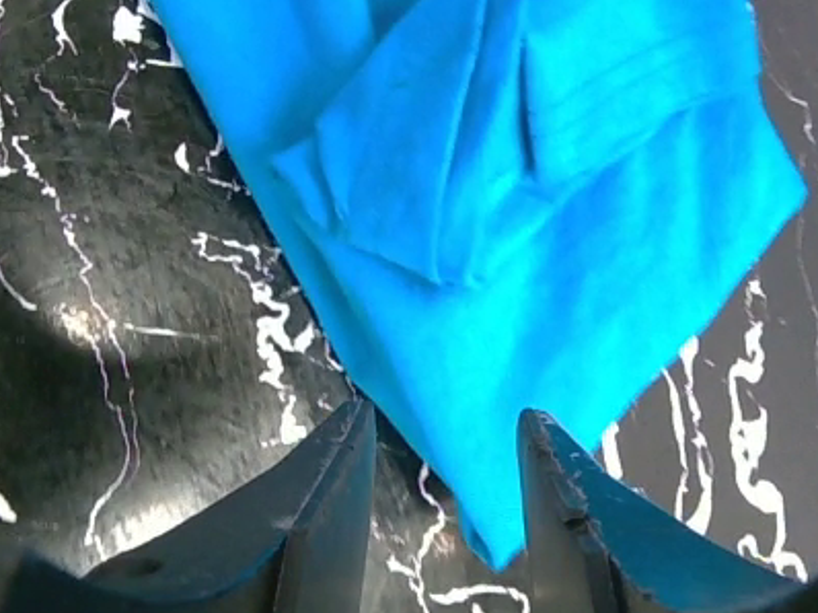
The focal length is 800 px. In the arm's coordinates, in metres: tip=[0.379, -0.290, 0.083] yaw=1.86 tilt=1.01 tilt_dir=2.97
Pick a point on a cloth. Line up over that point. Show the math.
Cloth: pixel (465, 46)
Where the gripper would land: (289, 398)
Gap right in the image ≈ 0.020 m
Gap up in the image ≈ 0.082 m
Image right, in the arm's axes = (cos(yaw), sin(yaw)) = (cos(1.86), sin(1.86)) = (-0.285, 0.958)
Image up, in the arm's axes = (-sin(yaw), cos(yaw)) = (-0.958, -0.285)
Move = gap right × image right + gap up × image up = 0.020 × (-0.285, 0.958) + 0.082 × (-0.958, -0.285) = (-0.084, -0.004) m
Goal = tip + move = (0.379, -0.290) + (-0.084, -0.004) = (0.295, -0.294) m
Distance to move = √((-0.084)² + (-0.004)²) = 0.084 m
Lined up before the move (within 0.02 m)? 0.084 ≥ 0.02, so no
